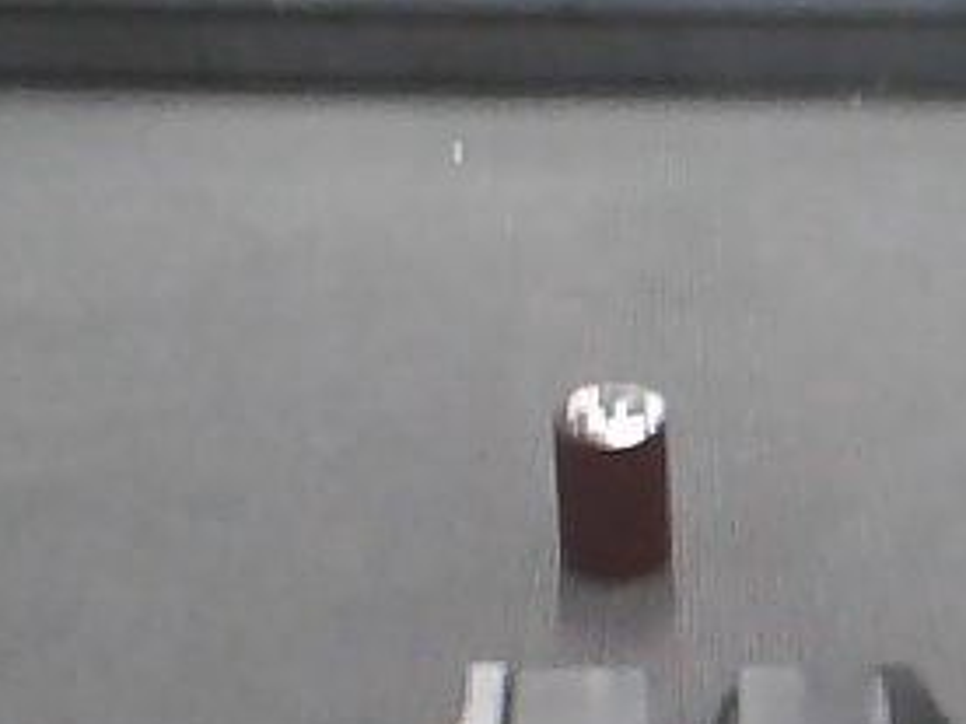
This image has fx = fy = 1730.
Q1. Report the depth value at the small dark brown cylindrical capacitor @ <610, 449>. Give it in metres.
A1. The camera is 0.422m from the small dark brown cylindrical capacitor @ <610, 449>.

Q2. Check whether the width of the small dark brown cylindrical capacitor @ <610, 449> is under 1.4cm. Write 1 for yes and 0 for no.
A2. 0

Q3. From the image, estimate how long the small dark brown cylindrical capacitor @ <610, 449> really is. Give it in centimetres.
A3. Best guess, 5.0cm.

